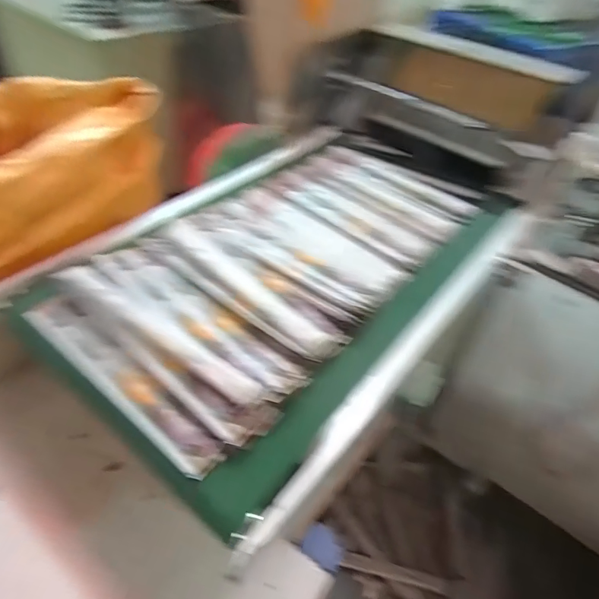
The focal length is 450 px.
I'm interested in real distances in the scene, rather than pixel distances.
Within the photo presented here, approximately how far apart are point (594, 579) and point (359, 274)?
76.0cm

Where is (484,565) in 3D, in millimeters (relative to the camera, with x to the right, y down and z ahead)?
(378, 546, 921)

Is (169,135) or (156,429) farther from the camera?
(169,135)

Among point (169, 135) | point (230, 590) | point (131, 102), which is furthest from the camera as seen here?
point (169, 135)

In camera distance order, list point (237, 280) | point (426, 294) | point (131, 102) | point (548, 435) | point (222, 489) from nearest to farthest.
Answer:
point (222, 489) → point (237, 280) → point (426, 294) → point (131, 102) → point (548, 435)

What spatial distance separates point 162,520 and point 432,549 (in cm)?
66.4

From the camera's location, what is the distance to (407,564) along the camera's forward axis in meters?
0.940

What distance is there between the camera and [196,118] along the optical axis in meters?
1.445

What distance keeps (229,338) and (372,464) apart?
2.253 ft

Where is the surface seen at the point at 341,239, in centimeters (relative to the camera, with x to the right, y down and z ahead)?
(6.0, -8.7, 65.0)

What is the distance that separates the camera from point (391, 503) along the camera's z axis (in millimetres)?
994

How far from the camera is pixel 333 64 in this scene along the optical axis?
2.794ft

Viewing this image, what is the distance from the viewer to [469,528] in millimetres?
959

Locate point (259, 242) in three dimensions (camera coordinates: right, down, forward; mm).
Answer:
(-54, -76, 600)

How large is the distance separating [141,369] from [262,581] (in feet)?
0.817

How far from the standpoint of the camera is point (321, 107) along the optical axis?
0.892 meters

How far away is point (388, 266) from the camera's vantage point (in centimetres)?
62.9

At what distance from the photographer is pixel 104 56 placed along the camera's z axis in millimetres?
1200

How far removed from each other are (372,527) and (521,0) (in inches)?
74.71

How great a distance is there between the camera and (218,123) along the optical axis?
150.5 centimetres

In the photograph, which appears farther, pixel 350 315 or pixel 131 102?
pixel 131 102

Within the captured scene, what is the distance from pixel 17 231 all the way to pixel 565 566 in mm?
1101

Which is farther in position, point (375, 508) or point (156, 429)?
point (375, 508)
